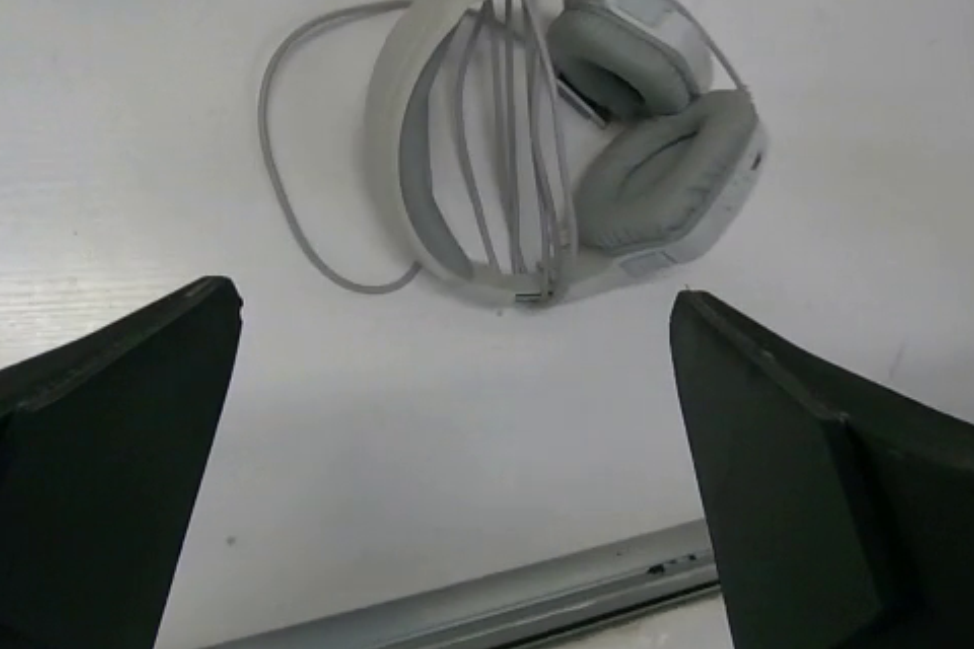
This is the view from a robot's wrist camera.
L/R of the large white-and-grey over-ear headphones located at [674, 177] w.r.t. gripper - right
depth reading for the large white-and-grey over-ear headphones - 42.1 cm
